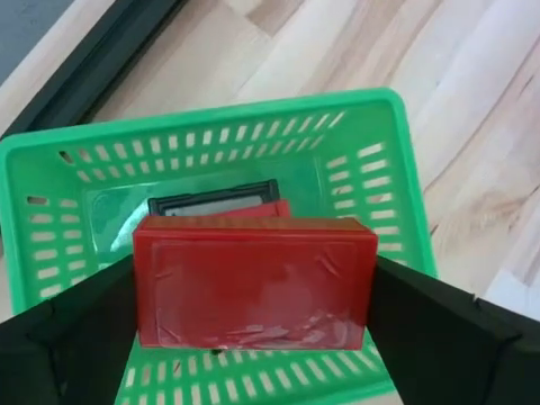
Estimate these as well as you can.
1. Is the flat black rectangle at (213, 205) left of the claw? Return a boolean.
true
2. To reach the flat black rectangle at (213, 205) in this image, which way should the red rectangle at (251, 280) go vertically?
up
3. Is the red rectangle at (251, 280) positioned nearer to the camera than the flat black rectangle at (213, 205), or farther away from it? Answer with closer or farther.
closer
